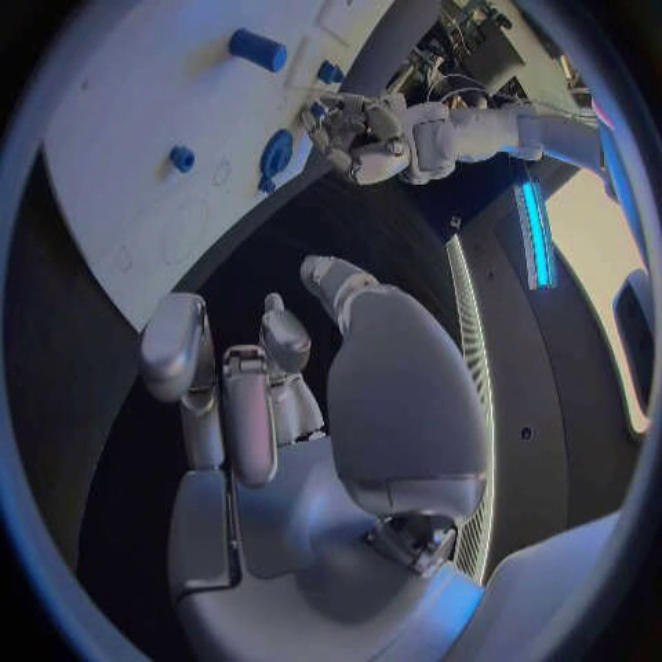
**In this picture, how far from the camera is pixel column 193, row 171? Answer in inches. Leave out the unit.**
4.7

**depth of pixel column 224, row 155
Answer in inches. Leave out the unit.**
5.5

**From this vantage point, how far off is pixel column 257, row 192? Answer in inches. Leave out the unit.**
9.9

